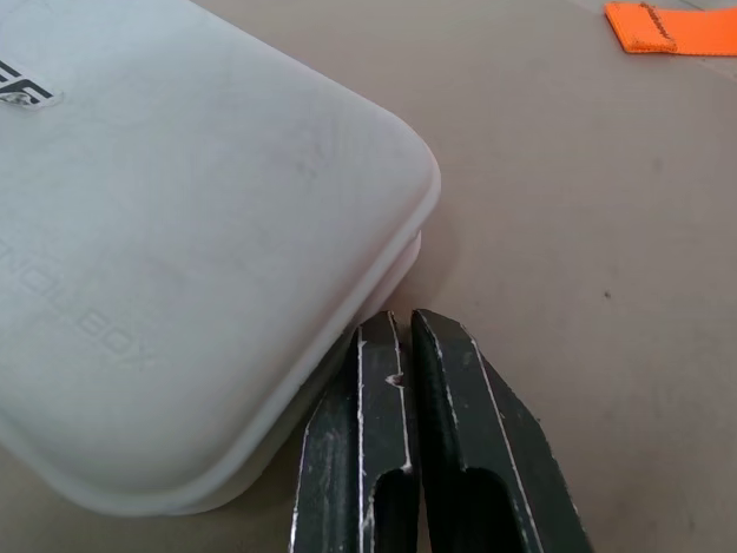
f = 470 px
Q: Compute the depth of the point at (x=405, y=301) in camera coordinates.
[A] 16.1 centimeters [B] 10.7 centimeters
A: [B] 10.7 centimeters
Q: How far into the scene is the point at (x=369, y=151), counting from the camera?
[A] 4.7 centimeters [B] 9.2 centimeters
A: [B] 9.2 centimeters
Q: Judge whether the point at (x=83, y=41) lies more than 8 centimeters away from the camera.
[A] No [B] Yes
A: [B] Yes
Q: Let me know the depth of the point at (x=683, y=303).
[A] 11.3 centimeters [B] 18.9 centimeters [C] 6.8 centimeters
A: [A] 11.3 centimeters
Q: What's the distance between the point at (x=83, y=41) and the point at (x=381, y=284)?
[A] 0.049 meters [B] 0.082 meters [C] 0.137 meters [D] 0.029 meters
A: [B] 0.082 meters
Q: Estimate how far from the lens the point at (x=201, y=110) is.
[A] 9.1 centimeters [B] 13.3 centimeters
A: [A] 9.1 centimeters
